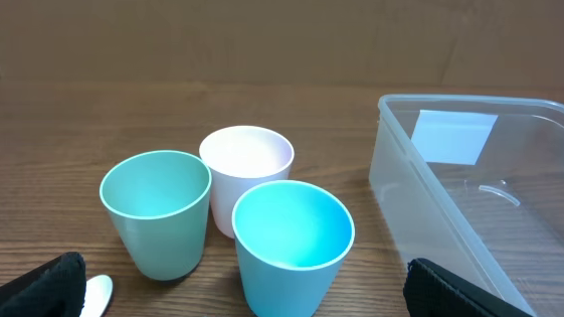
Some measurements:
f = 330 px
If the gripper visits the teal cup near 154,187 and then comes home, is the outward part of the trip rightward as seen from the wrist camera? No
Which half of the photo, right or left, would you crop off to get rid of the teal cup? Left
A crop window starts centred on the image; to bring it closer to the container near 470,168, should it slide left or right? Right
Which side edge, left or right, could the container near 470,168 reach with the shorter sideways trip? Right
